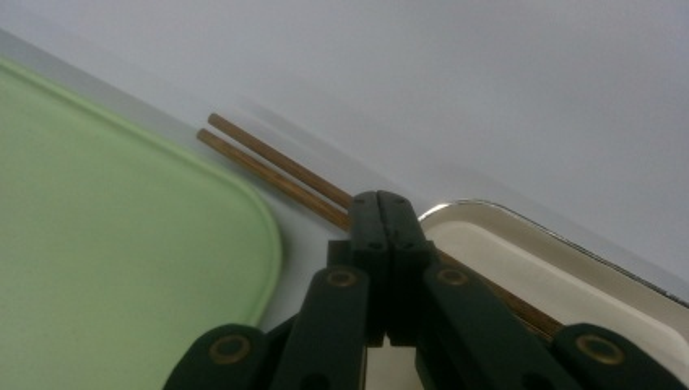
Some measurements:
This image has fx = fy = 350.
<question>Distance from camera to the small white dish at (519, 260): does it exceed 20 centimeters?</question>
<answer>no</answer>
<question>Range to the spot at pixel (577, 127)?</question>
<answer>15.5 centimeters</answer>
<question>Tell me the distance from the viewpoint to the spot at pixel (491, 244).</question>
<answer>15.1 centimeters</answer>
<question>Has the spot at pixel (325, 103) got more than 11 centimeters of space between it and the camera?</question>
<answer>yes</answer>
